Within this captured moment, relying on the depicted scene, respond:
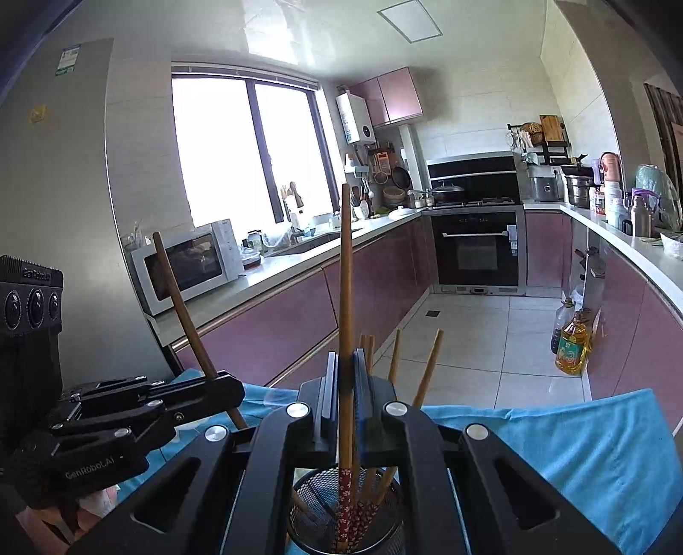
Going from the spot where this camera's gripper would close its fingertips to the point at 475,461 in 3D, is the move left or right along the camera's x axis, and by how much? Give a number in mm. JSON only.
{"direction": "right", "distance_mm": 35}

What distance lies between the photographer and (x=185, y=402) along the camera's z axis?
0.350 ft

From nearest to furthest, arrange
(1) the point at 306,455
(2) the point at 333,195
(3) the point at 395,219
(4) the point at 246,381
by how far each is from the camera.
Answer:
(1) the point at 306,455 < (4) the point at 246,381 < (3) the point at 395,219 < (2) the point at 333,195

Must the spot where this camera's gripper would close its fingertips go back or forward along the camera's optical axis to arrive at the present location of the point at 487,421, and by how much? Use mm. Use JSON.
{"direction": "forward", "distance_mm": 139}

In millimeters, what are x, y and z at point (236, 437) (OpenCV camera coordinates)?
(-35, 47, 72)

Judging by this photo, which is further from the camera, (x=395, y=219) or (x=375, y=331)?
(x=395, y=219)

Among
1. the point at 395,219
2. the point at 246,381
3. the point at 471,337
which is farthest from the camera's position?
the point at 395,219

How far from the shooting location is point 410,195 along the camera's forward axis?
249.1 cm

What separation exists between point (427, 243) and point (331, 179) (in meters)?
1.076

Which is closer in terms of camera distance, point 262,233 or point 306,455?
point 306,455

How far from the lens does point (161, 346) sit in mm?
610

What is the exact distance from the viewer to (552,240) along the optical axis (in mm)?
1560

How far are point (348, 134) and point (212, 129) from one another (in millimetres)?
1333

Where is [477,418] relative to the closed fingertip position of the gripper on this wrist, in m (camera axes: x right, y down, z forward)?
(0.171, 0.120, 0.147)

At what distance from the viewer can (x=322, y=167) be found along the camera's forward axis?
2234 mm

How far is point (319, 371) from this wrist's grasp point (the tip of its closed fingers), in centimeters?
108.5

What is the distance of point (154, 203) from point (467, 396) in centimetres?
186.3

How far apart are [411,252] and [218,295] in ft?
5.208

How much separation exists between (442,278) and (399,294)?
0.703 meters

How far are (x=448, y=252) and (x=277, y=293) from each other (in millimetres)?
1739

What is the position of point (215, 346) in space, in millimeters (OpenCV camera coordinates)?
(-409, 162, 764)

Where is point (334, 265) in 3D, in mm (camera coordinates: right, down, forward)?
(-38, -144, 1243)

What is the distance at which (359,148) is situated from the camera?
2312mm

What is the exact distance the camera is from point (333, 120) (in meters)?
2.055

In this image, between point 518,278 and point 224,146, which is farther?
point 518,278

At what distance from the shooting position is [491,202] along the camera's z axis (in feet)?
6.135

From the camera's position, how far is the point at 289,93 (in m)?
1.794
